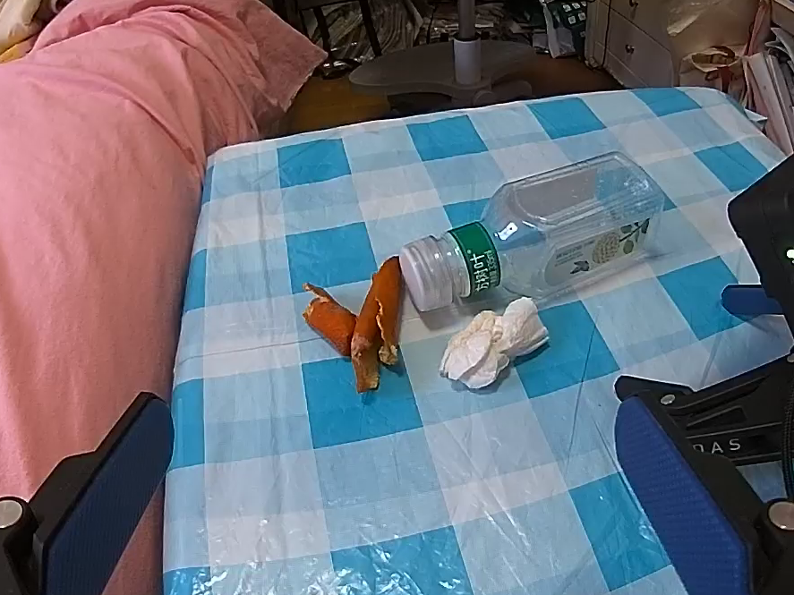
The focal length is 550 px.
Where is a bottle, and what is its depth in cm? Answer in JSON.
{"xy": [551, 233], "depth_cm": 28.6}
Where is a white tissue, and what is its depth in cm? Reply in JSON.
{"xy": [491, 342], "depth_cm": 27.2}
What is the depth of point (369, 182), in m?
0.408
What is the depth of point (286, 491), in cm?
23.6
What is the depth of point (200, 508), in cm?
22.8
